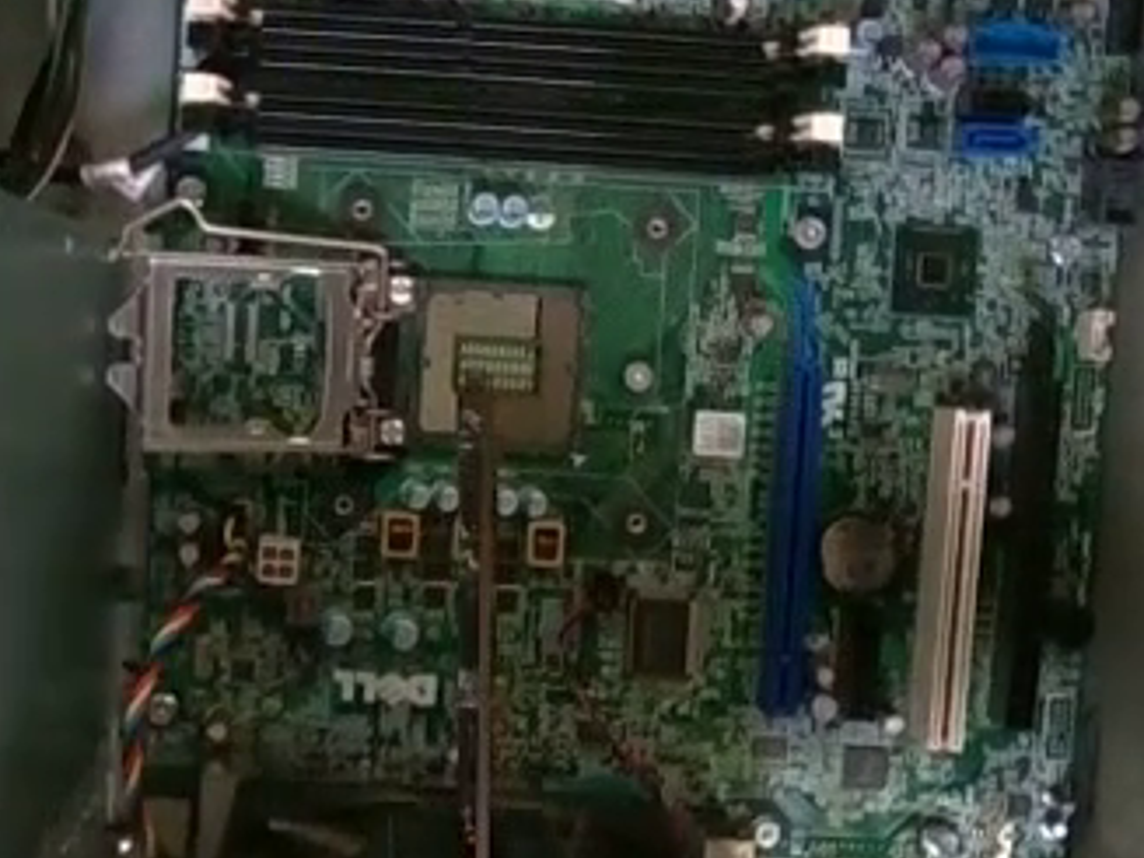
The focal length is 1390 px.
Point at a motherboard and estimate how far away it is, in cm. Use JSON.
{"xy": [729, 218], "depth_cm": 35.0}
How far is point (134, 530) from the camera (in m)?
0.358
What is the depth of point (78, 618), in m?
0.314
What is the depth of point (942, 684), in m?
0.348
